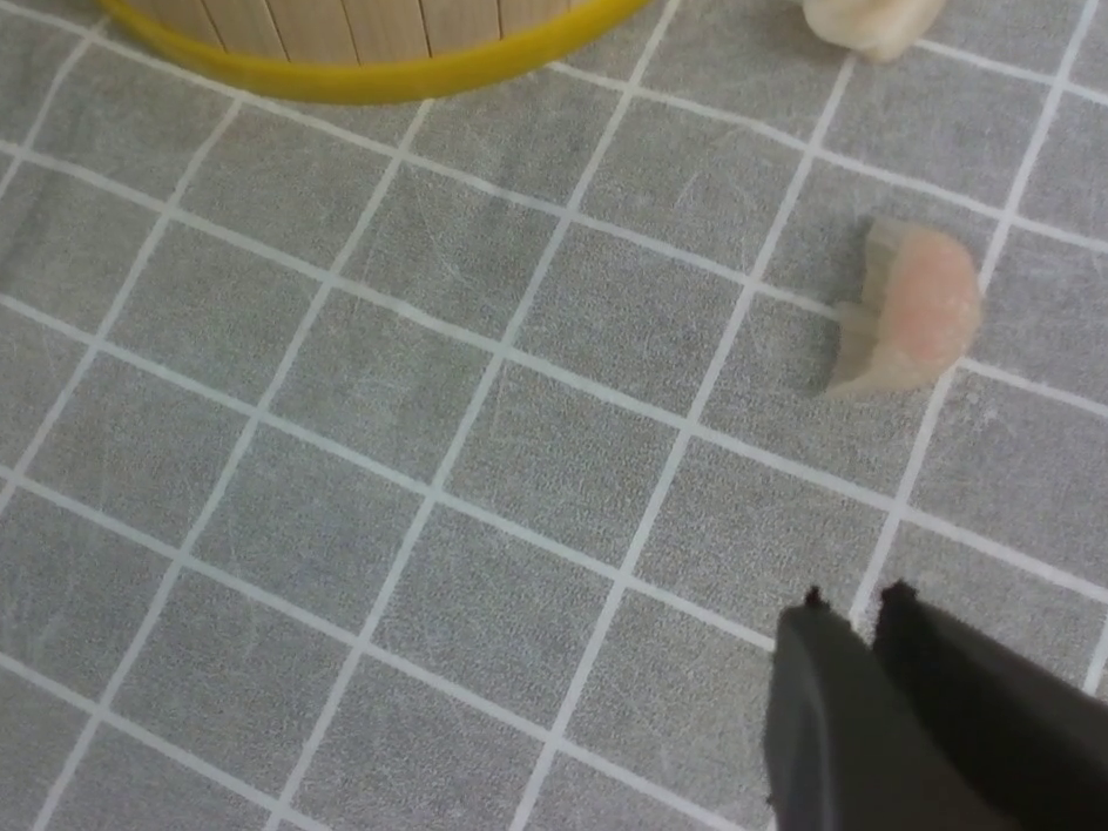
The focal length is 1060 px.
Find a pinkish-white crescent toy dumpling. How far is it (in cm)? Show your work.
Position in the image: (911, 324)
Edges: (900, 390), (919, 225)
Apparent size = √((919 − 900)² + (390 − 225)²) = 166 px
Actual size ≈ 3.9 cm
Depth = focal length × actual size / apparent size = 1060 × 3.9 / 166 = 24.9 cm
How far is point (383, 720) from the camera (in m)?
0.242
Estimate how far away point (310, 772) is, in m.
0.240
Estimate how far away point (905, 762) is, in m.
0.083
